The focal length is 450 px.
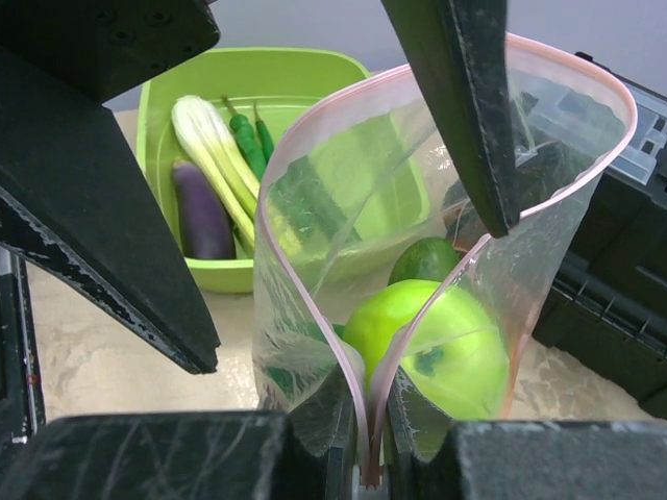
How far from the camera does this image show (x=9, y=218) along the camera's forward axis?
84 millimetres

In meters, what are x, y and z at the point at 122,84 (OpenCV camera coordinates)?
(-0.057, -0.045, 0.128)

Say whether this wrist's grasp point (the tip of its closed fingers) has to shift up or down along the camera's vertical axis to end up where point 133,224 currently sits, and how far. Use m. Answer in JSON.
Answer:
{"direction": "up", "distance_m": 0.044}

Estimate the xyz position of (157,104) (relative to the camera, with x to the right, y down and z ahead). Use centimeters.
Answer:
(-20.8, -17.3, 56.1)

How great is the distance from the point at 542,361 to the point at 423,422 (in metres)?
0.417

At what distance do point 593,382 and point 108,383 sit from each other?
0.457 metres

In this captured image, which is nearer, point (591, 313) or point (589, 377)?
point (591, 313)

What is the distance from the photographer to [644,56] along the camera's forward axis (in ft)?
1.764

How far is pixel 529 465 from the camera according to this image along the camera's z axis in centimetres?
3.0

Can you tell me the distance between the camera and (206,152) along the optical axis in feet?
1.799

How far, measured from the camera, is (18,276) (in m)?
0.462

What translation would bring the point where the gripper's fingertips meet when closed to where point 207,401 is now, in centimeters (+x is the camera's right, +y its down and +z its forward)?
(-12.0, 9.4, 25.6)

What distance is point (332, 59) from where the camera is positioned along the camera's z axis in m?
0.626

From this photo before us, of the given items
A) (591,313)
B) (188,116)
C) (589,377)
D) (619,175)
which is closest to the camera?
(619,175)

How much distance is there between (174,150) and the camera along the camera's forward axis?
566mm

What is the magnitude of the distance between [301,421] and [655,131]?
40.9 cm

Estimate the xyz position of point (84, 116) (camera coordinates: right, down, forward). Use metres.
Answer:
(-0.061, -0.033, 0.118)

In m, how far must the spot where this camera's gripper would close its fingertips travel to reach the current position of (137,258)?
0.078

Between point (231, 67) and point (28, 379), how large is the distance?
43.1cm

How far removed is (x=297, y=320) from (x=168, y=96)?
53.2cm

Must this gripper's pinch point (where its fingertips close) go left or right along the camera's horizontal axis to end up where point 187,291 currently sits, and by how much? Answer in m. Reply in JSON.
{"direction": "left", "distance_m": 0.049}

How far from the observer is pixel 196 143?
55.4cm

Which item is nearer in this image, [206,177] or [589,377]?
[589,377]

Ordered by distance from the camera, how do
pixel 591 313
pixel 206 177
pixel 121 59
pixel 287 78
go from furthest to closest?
1. pixel 287 78
2. pixel 206 177
3. pixel 591 313
4. pixel 121 59

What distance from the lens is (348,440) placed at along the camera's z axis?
0.258ft

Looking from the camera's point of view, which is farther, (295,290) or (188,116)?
(188,116)

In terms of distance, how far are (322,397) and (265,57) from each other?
0.600m
